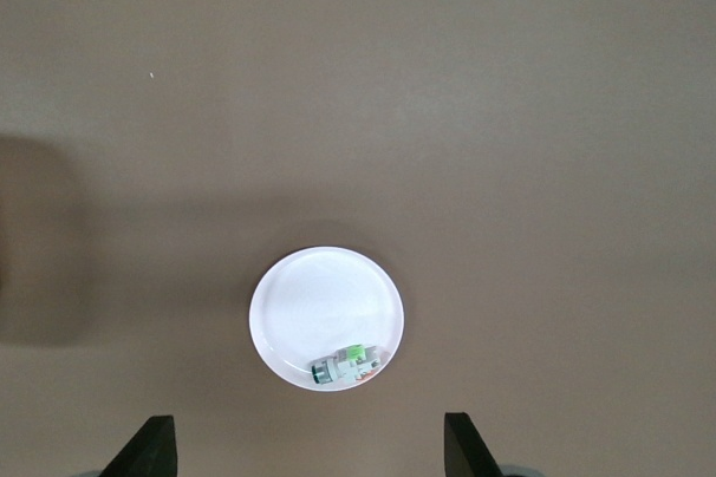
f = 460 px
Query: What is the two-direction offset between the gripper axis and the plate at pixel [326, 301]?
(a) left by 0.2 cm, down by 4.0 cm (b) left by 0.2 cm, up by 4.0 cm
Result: (a)
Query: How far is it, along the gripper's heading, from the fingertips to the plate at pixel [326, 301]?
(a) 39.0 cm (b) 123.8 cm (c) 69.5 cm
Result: (a)
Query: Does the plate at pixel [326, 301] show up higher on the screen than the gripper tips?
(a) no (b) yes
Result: (b)
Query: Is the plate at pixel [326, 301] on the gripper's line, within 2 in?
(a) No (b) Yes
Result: (b)
